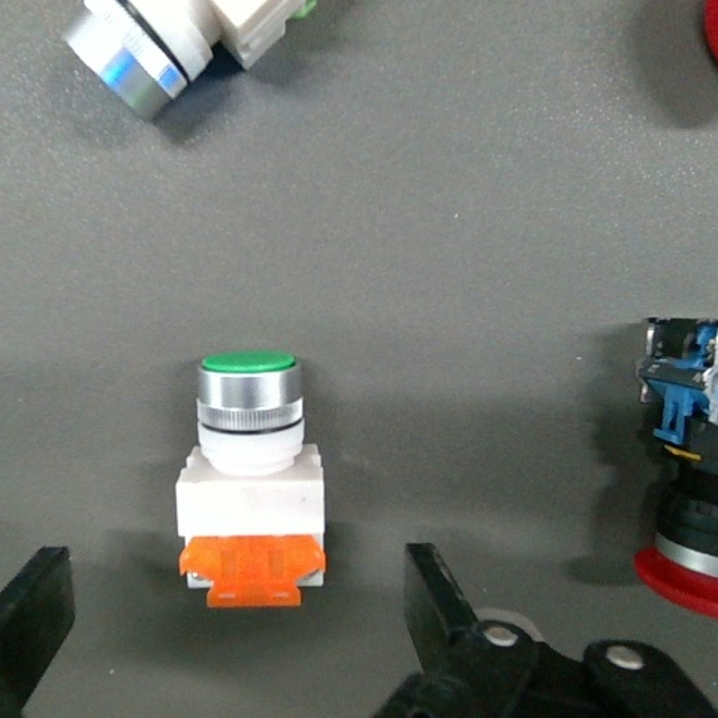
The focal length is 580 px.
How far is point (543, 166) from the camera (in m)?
0.155
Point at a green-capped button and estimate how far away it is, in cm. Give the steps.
Position in the image: (237, 362)
Endpoints: (202, 362), (295, 362)
Size in the image = 295 - 202 = 93 px
True size: about 2.4 cm
Distance = focal length * true size / size in the image = 580 * 2.4 / 93 = 15.0 cm
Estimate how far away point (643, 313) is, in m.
0.162
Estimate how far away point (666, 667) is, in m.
0.095
